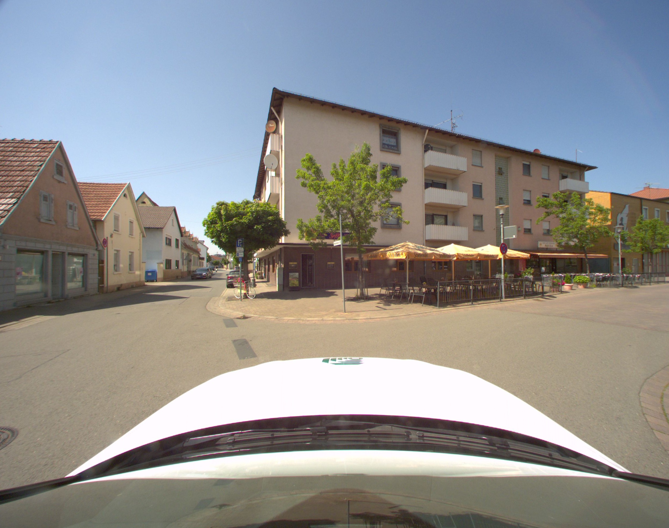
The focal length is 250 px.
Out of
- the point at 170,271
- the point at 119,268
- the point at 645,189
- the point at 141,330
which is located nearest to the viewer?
the point at 141,330

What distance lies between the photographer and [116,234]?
57.0ft

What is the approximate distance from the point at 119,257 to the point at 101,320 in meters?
12.9

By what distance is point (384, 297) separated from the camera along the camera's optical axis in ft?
40.0

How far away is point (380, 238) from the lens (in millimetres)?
18188

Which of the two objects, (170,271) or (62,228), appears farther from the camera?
(170,271)

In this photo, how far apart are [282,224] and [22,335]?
9.26 m

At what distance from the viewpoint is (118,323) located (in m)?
7.37

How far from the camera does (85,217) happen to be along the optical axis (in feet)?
46.2

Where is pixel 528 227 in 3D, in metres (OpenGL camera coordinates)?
(18.37, 3.40, -24.28)

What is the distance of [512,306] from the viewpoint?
33.6 feet

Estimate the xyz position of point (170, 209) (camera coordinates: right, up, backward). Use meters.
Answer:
(-20.77, 6.48, -30.84)

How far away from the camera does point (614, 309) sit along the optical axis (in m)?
9.07

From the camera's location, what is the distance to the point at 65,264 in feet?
41.1

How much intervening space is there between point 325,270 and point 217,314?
334 inches

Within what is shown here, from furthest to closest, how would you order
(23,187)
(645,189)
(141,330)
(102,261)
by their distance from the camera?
(645,189), (102,261), (23,187), (141,330)

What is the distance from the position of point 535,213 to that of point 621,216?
1549cm

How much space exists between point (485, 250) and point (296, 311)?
11164mm

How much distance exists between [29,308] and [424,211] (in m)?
22.8

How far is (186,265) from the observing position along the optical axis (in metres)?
44.5

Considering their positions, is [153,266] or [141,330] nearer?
[141,330]

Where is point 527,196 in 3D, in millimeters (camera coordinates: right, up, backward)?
(18322, 6344, -24296)

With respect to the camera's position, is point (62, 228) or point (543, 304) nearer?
point (543, 304)
